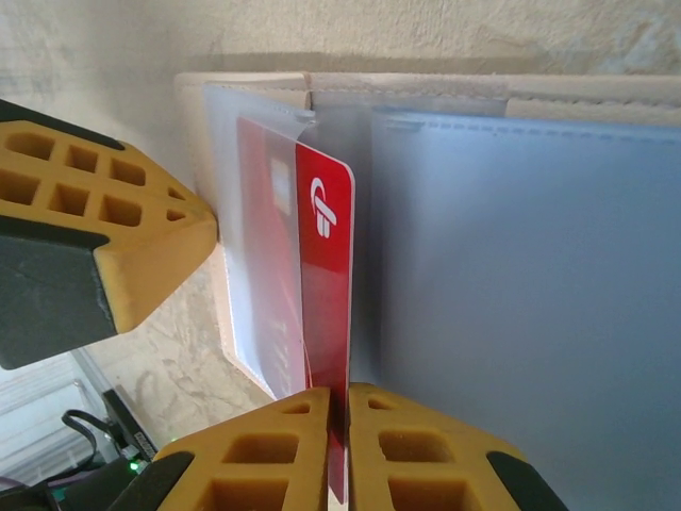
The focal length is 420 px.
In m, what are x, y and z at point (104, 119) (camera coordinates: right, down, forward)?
(-0.110, -0.063, 0.196)

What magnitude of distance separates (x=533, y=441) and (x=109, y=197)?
11.7 cm

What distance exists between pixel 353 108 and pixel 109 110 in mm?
149

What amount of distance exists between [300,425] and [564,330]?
0.158 ft

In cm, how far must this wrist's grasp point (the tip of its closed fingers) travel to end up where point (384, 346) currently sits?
1.9

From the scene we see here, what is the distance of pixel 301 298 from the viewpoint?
0.318 ft

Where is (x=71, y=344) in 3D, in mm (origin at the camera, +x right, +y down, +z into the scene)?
(-75, 26, 118)

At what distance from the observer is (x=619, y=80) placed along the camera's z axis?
55 millimetres

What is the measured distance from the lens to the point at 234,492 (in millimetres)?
61

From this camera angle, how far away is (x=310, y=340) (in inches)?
3.69

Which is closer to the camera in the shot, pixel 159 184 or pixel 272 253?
pixel 272 253

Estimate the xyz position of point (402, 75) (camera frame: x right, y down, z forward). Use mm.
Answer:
(12, -33, 78)

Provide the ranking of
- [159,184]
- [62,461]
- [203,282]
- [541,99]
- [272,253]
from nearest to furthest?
[541,99], [272,253], [159,184], [203,282], [62,461]

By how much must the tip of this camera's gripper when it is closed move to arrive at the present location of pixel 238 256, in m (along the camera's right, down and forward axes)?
(-0.031, -0.033, 0.034)

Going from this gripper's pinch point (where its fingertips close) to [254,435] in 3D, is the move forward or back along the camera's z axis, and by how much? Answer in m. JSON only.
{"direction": "back", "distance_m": 0.022}

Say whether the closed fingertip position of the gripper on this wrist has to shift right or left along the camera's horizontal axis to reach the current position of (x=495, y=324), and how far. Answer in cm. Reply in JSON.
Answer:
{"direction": "right", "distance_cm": 3.0}

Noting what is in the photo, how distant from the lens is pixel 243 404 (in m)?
0.185

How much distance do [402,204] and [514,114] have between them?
28 mm

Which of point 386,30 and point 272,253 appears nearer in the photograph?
point 386,30

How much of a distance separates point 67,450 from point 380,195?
781mm

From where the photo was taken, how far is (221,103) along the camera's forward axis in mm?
116

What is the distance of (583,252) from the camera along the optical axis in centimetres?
6.5

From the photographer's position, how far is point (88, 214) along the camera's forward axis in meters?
0.104

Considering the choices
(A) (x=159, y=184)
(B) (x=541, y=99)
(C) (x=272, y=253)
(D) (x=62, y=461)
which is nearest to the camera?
(B) (x=541, y=99)

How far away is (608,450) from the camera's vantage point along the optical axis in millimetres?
72

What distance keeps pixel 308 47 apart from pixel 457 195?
4.7 centimetres

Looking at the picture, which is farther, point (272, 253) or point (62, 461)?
point (62, 461)
